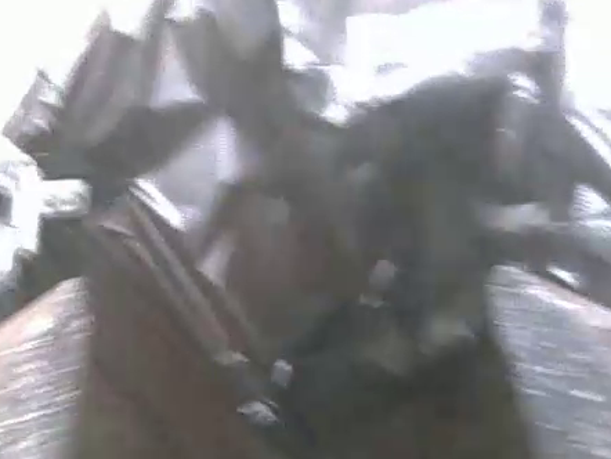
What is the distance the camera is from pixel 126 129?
28.7 centimetres

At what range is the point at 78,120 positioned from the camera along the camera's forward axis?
27.8 cm

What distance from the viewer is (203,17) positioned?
0.948ft

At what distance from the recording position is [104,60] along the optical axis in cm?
27.7

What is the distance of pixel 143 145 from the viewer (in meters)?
0.29

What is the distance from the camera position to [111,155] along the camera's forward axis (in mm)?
287

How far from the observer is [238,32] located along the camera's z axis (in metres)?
0.29

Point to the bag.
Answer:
(349, 361)
